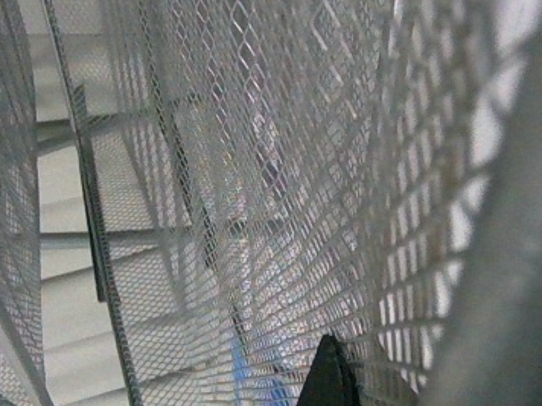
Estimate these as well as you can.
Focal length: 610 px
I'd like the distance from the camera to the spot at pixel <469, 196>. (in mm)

110

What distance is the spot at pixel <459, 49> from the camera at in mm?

116

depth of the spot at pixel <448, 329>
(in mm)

110

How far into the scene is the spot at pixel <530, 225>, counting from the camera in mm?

101

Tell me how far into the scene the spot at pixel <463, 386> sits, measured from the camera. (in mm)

109

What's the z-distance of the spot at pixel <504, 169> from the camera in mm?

104

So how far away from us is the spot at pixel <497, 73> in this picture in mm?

105

